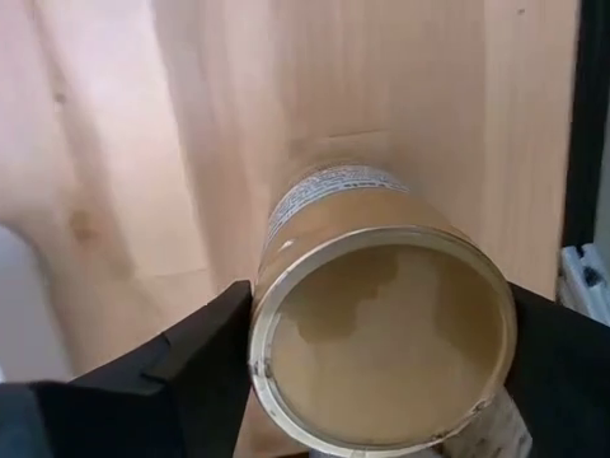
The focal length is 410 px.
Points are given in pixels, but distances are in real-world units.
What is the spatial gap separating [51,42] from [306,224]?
15.0cm

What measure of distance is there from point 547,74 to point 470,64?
0.038 metres

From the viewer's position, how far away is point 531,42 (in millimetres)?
179

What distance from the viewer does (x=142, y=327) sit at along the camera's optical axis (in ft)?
0.698

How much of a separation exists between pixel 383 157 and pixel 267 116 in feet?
0.184

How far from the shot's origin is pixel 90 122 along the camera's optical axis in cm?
18.1

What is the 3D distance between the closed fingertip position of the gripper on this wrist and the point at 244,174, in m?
0.105

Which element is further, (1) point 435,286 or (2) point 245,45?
(2) point 245,45

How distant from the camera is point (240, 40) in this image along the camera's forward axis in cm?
17.4

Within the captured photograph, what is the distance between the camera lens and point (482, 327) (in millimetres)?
82

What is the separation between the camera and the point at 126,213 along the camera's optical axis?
19.4cm

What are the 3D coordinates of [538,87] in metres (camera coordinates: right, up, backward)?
(0.109, 0.066, -0.185)

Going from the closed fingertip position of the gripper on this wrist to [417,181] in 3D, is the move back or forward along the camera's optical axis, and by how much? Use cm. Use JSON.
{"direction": "forward", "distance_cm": 8.8}

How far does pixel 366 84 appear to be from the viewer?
0.597 feet

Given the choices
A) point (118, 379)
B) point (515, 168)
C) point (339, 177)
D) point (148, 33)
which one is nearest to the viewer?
point (118, 379)

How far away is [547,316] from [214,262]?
156 mm

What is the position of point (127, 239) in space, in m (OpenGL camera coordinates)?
(-0.083, -0.005, -0.198)

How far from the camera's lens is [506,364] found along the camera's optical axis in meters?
0.085

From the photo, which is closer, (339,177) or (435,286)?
(435,286)

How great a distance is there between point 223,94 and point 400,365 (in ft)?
0.460

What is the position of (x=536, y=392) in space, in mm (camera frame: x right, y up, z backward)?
(46, -32, -78)

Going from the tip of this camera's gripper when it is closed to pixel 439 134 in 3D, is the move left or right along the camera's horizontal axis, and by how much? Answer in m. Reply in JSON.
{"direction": "right", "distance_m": 0.046}

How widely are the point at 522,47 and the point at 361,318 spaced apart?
0.540ft

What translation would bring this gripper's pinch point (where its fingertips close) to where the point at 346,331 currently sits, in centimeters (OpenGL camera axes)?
(-0.9, -0.1, 2.6)

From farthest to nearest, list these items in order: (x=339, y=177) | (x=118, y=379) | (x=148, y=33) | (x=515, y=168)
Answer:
(x=515, y=168) → (x=148, y=33) → (x=339, y=177) → (x=118, y=379)

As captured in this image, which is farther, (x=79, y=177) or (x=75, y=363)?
(x=75, y=363)

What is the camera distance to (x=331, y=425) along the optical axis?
8.9 centimetres
